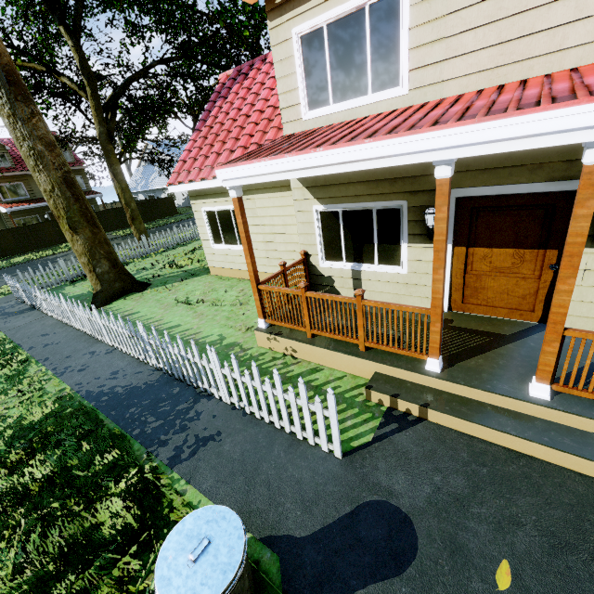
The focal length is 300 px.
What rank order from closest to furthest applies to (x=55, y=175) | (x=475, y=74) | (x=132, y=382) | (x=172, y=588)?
(x=172, y=588), (x=475, y=74), (x=132, y=382), (x=55, y=175)

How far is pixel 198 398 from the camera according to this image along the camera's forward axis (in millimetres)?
5180

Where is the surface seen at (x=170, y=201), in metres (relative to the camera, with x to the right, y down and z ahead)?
(-14.57, -10.94, 34.16)

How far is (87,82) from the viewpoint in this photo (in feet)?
50.8

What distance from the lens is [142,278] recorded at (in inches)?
477

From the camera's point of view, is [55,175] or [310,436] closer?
[310,436]

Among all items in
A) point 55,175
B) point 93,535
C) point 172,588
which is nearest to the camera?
point 172,588

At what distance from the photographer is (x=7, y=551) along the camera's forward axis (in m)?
3.34

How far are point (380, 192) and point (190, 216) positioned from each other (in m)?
30.5

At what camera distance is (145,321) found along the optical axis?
8367 millimetres

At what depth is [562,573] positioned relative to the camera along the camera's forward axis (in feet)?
8.25

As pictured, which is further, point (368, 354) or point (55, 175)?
point (55, 175)

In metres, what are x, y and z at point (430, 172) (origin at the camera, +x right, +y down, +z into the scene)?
(2.19, -2.06, 4.89)

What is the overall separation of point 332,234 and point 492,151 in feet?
12.6

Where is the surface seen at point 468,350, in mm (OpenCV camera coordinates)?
(2631, 820, 4562)

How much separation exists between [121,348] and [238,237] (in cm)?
463

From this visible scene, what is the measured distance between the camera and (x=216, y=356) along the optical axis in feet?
14.8

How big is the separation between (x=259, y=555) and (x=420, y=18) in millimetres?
6939

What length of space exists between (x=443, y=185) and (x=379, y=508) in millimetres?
3564

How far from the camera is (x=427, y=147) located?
3041mm

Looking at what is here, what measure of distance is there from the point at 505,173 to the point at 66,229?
11.7m

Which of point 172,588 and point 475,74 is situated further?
point 475,74

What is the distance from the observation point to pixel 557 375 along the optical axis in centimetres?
386
